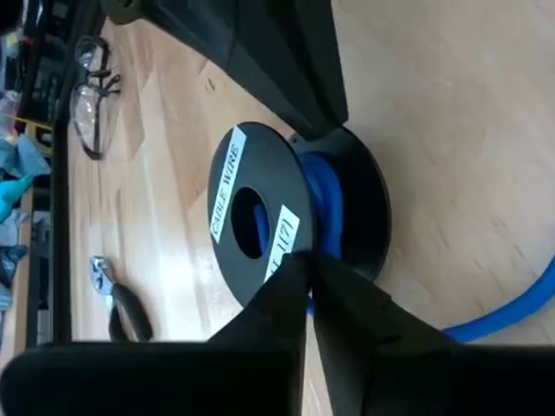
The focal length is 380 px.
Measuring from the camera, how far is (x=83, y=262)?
0.447 m

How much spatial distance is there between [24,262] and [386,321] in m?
1.268

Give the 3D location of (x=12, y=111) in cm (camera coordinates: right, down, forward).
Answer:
(-143.2, -52.1, 196.9)

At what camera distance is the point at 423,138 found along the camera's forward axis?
12.7 centimetres

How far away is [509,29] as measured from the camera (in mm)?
111

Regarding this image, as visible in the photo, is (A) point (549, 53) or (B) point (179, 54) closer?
(A) point (549, 53)

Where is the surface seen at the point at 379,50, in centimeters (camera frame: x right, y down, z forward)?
(4.0, -6.1, 14.6)

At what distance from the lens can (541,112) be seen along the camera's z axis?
101 mm

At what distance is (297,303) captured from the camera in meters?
0.073

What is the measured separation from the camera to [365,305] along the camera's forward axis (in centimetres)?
7.1

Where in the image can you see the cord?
[326,208]

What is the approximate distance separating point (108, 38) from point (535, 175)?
52.5cm

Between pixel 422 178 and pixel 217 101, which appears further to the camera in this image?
pixel 217 101

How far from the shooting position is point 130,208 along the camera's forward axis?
34.3cm

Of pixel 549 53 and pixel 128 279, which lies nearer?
pixel 549 53

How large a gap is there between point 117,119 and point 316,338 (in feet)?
1.268

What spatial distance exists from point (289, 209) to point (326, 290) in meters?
0.031

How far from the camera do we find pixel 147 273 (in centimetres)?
29.6
